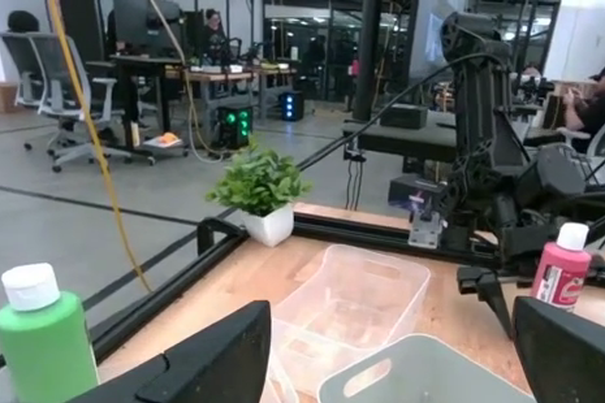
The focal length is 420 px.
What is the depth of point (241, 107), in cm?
476.4
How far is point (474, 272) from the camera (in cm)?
56.3
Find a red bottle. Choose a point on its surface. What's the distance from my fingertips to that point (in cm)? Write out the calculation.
Where the fingertips would meet: at (388, 312), depth ≈ 11.0 cm
Red bottle: at (564, 261), depth ≈ 46.1 cm
Ahead = object depth - fingertip depth = 46.1 - 11.0 = 35.1 cm
Right of the fingertips ≈ 22.6 cm
Down from the fingertips ≈ 0.7 cm
Straight-line distance = √(ahead² + right² + down²) = √(35.1² + 22.6² + 0.7²) = 41.8 cm
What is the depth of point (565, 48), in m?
4.755
